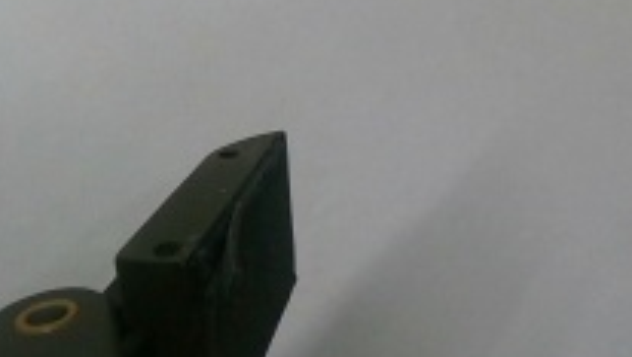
> Am I right that point column 630, row 355 is closer to the camera than point column 172, row 175, or not? Write 1 for yes and 0 for no.
1
> Am I right that point column 480, row 59 is closer to the camera than point column 346, row 266, or not? Write 1 for yes and 0 for no.
0
> Am I right that point column 584, row 13 is closer to the camera than point column 486, row 260, or not? Write 1 for yes and 0 for no.
0
> How far is point column 486, row 111 from where the picture was taken? Spell it out.
Seventeen centimetres
> Please give distance of point column 486, row 111 from point column 630, row 355. Spell it out.
Seven centimetres
